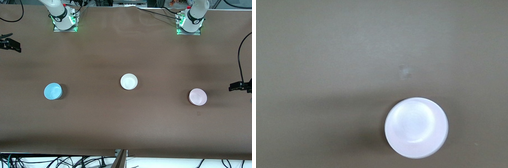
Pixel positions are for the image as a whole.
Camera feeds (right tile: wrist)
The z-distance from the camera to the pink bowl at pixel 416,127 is 457 millimetres.
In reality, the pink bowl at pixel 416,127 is 133 millimetres wide.
